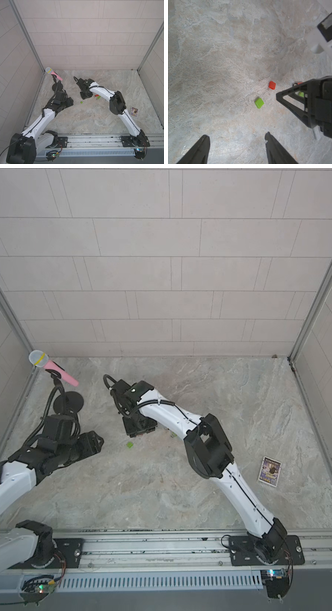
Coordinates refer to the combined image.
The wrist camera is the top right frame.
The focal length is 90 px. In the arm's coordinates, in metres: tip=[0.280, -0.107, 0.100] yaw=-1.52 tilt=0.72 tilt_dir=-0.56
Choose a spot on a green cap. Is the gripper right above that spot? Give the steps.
Green cap: pixel (259, 102)
Going straight down, the gripper lands at: (217, 119)
Offset right in the picture ~ 0.091 m
Offset up in the picture ~ 0.025 m
Picture right, in the arm's axes = (cos(yaw), sin(yaw)) = (cos(-1.52), sin(-1.52)) = (0.051, -0.999)
Picture up, in the arm's axes = (-sin(yaw), cos(yaw)) = (0.999, 0.051)
Move = offset right * picture right + offset up * picture up = 0.091 * (0.051, -0.999) + 0.025 * (0.999, 0.051) = (0.030, -0.090) m
Goal = tip + move = (0.280, -0.107) + (0.030, -0.090) = (0.310, -0.197) m
Length of the move = sqrt(0.030**2 + (-0.090)**2) = 0.095 m
Lined up (within 0.02 m)? 0.095 >= 0.02, so no
